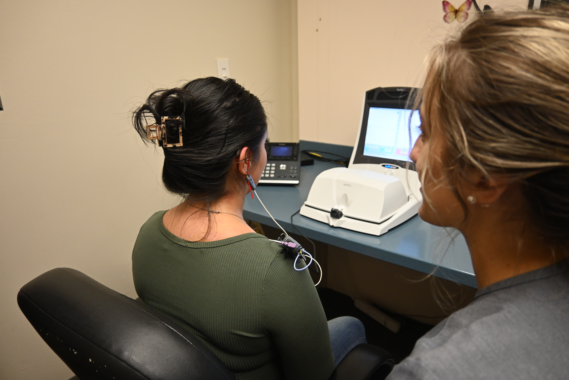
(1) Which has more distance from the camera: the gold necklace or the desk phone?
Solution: The desk phone
